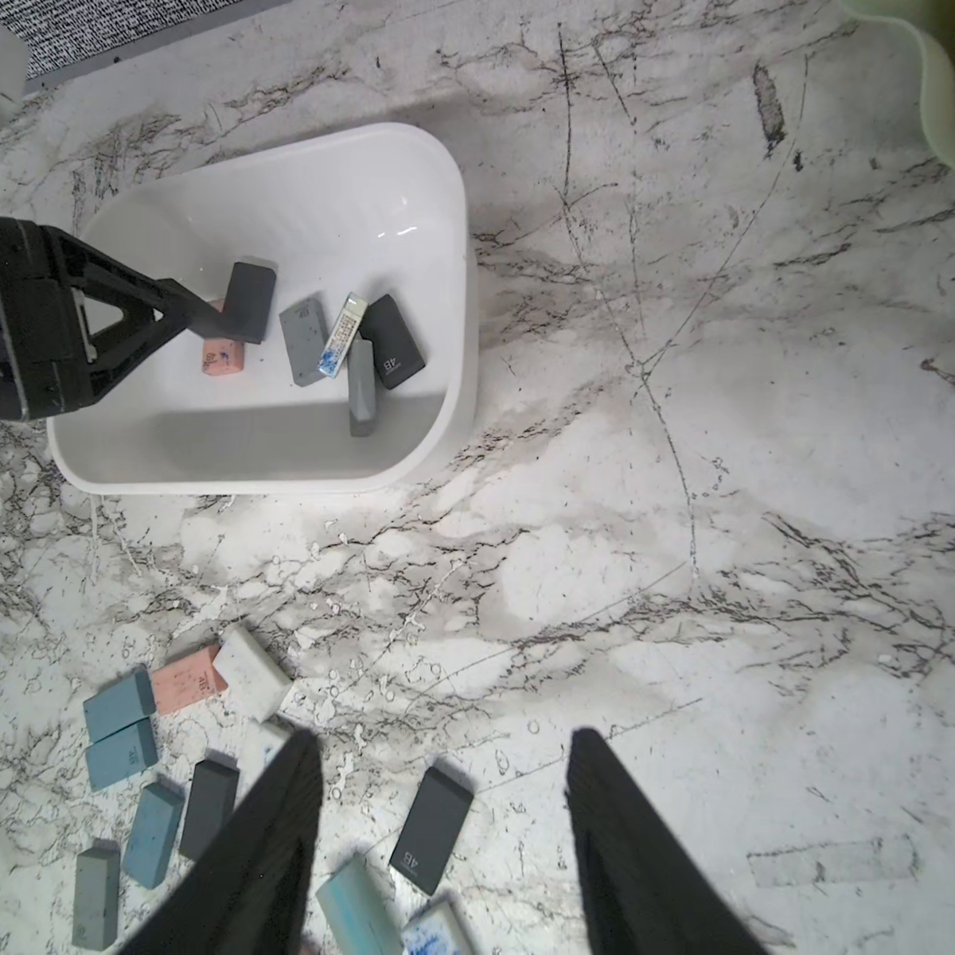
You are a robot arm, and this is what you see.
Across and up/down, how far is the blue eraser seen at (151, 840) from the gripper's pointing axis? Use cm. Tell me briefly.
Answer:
The gripper should go 17.0 centimetres left and 22.8 centimetres down.
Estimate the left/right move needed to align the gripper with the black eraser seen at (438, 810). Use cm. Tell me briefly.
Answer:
Just about 0.6 centimetres left.
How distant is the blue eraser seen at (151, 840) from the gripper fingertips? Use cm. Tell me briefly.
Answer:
About 30.8 centimetres.
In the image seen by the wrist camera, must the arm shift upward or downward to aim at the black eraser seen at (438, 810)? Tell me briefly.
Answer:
Move down in the image.
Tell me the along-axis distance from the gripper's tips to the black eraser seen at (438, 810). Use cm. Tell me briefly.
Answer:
9.8 centimetres.
